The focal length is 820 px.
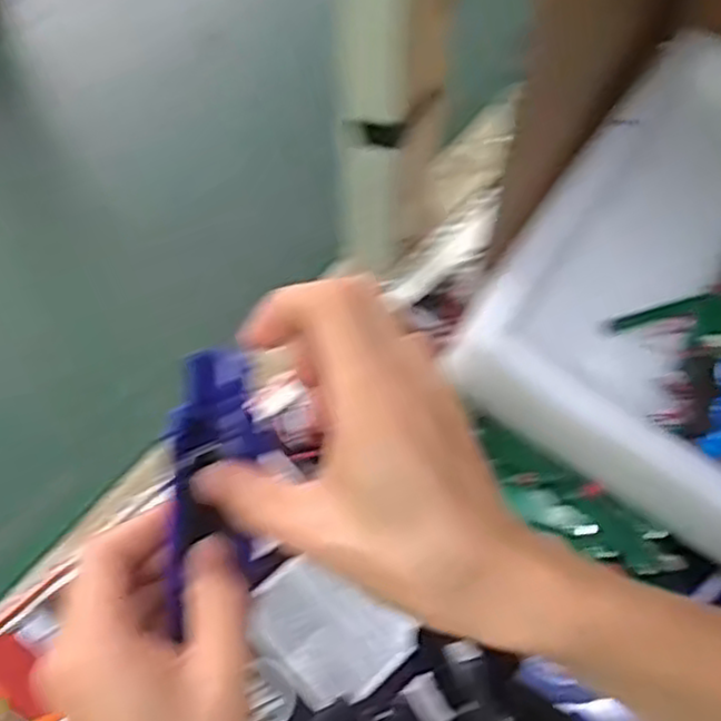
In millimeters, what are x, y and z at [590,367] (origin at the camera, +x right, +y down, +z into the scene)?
(126, 7, 448)

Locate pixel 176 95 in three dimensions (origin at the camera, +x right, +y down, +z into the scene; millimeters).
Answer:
(-153, -215, 730)

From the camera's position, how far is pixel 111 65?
72.7 centimetres

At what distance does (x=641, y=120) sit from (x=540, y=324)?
7.51 inches

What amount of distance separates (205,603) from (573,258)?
0.982ft

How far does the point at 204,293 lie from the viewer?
677 mm

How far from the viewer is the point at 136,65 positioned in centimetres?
73.0

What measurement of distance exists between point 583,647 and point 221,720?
13.2 cm

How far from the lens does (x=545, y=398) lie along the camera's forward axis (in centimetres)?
42.4

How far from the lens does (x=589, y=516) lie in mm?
442

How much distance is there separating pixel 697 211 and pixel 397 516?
1.175ft

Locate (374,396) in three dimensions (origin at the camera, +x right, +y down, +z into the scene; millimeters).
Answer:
(5, 14, 281)

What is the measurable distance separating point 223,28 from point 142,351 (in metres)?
0.29

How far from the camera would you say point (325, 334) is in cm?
28.6

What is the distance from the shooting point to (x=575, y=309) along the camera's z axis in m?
0.47

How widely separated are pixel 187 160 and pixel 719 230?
42.3 centimetres

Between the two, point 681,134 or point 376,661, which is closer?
point 376,661

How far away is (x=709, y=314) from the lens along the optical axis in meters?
0.48

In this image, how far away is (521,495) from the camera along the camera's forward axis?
1.487 ft
